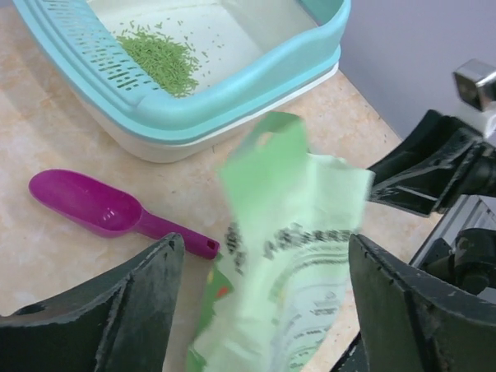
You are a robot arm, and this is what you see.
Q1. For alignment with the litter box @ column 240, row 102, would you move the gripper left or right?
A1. left

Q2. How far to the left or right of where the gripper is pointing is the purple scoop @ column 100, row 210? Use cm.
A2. left by 20.1

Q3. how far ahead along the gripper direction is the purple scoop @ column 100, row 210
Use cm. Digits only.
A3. 18.4

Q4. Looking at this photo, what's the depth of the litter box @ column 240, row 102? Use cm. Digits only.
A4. 47.7

